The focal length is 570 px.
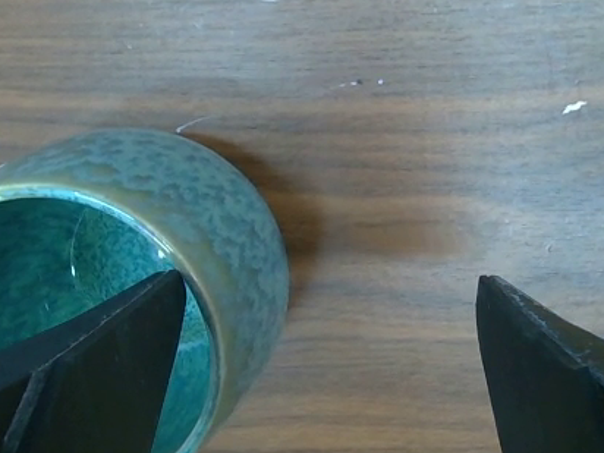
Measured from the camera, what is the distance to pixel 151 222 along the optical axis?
0.15 metres

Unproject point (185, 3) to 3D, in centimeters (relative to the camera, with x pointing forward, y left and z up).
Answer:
(21.3, 4.3, 8.3)

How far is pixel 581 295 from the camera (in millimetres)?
222

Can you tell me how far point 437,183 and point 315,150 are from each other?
4.9cm

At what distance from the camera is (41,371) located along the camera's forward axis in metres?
0.09

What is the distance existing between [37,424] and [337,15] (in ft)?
0.55

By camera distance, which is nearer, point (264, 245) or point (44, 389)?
point (44, 389)

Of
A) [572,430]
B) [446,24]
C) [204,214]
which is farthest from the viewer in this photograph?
[446,24]

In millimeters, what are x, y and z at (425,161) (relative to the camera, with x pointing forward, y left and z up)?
(216, -48, 25)

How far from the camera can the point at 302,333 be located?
0.792ft

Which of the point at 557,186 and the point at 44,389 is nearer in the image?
the point at 44,389

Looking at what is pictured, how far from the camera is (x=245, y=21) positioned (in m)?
0.21

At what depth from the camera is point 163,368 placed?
0.453 feet

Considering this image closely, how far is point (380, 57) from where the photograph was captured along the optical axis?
0.21 meters

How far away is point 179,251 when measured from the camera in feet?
0.48

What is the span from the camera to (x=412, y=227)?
8.81 inches

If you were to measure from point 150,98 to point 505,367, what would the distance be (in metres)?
0.17

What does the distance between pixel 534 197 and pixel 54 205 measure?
0.18 metres

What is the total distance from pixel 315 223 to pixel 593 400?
159 millimetres

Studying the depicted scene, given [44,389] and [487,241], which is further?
[487,241]

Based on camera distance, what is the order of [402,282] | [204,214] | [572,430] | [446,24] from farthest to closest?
[402,282] → [446,24] → [204,214] → [572,430]

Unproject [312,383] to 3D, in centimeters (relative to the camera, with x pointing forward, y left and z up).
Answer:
(24.7, -0.5, -6.6)

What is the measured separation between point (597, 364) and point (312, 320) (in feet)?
0.53
